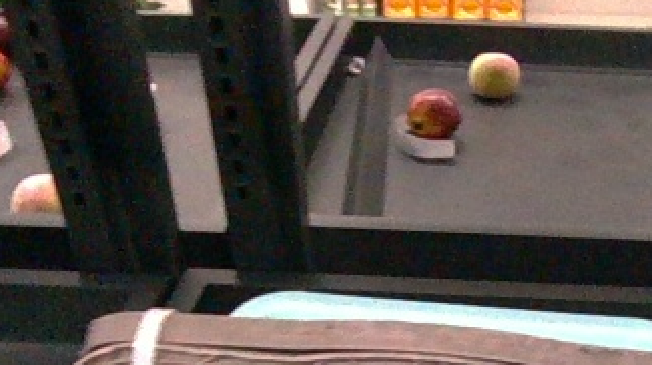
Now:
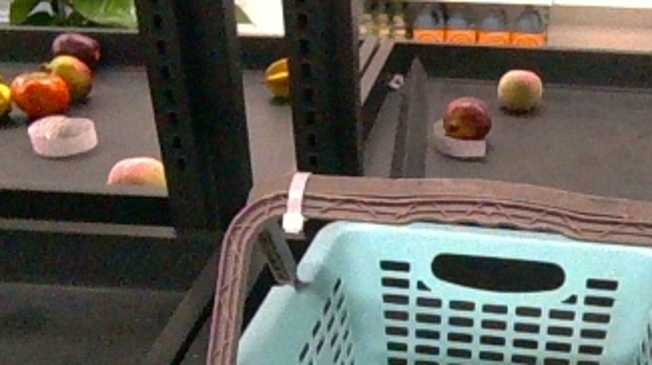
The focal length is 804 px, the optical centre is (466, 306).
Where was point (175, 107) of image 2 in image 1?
[67, 131]
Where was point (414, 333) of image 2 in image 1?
out of view
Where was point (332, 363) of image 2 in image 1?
out of view
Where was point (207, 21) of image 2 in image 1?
[99, 22]
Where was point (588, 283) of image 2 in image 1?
out of view
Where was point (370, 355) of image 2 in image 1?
out of view
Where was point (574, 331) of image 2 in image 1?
out of view
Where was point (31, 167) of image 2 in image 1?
out of view
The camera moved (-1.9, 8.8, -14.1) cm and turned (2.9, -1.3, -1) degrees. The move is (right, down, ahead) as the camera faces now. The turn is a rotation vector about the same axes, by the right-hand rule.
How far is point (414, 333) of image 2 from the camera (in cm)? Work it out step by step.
In image 1: out of view, so can't triangulate
Estimated depth ~ 67.8 cm
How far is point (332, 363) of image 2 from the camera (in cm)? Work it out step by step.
In image 1: out of view, so can't triangulate
Estimated depth ~ 60.7 cm
